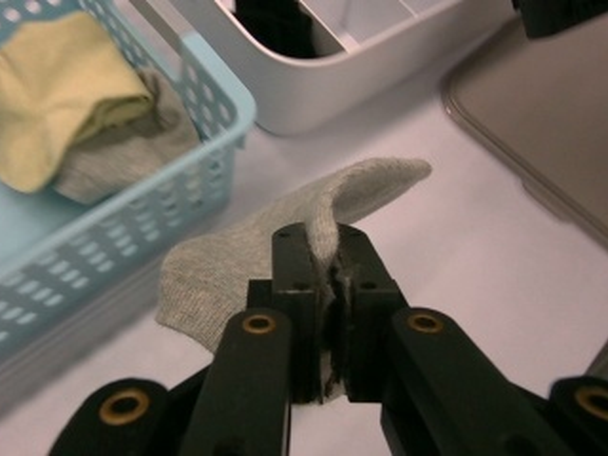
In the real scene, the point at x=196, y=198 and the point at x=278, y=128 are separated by 8.5 centimeters, point to point.
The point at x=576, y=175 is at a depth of 31.3 centimeters.
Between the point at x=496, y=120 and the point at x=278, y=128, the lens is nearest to the point at x=278, y=128.
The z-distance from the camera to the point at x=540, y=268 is 28.7 centimeters.
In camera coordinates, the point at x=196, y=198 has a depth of 23.0 centimeters.
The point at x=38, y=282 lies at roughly 18.0 centimeters from the camera.
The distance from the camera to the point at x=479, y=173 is 31.0 centimeters.
